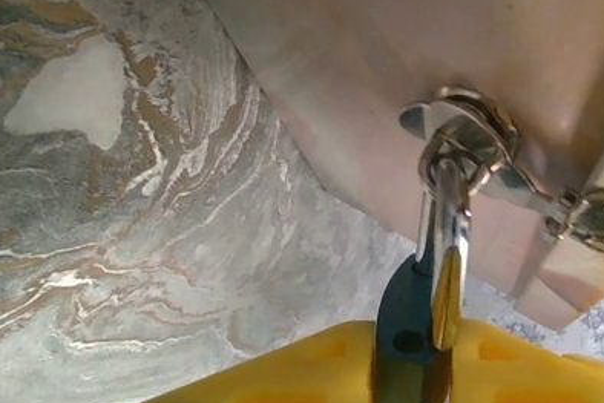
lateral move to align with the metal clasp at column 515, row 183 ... Right: 1.5 centimetres.
